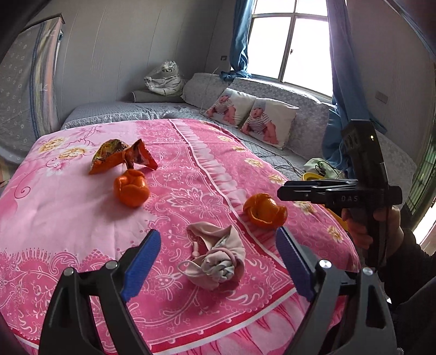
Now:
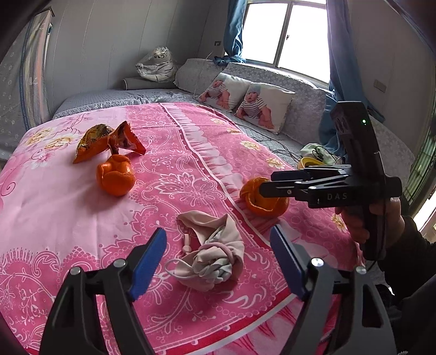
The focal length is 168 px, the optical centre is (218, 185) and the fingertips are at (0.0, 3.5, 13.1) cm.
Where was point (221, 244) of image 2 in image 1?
[225, 249]
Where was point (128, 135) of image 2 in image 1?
[142, 152]
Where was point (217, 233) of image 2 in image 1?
[222, 240]
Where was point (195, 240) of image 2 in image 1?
[203, 247]
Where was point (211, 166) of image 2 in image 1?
[218, 182]
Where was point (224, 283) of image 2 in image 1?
[227, 283]
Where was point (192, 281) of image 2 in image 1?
[200, 279]
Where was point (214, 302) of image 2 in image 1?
[218, 299]
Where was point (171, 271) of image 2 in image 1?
[183, 271]
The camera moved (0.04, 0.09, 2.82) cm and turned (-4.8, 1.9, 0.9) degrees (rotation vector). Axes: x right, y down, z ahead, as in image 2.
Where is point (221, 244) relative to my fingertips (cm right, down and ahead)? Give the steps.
Match in image 1: (225, 249)
Lens distortion: too large to triangulate
Estimated depth ≈ 12.7 cm
Right of the camera = (x - centre x) × depth / focal length = (221 - 218) × 12.7 / 168 = 0.2 cm
Down from the camera = (y - centre y) × depth / focal length = (244 - 185) × 12.7 / 168 = 4.5 cm
Offset = (right, down, depth) - fingertips = (0.2, 4.5, 12.7) - (0.0, 3.5, 13.1) = (0.2, 1.0, -0.4) cm
Between the fingers? yes
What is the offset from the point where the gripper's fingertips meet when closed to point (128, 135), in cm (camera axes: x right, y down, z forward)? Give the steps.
Match in image 1: (142, 152)
Lens distortion: too large to triangulate
Estimated depth ≈ 23.1 cm
Right of the camera ≈ -14.3 cm
Down from the camera ≈ -7.9 cm
Offset = (right, down, depth) - fingertips = (-14.3, -7.9, 23.1) - (0.0, 3.5, 13.1) = (-14.3, -11.4, 10.0) cm
Between the fingers? no
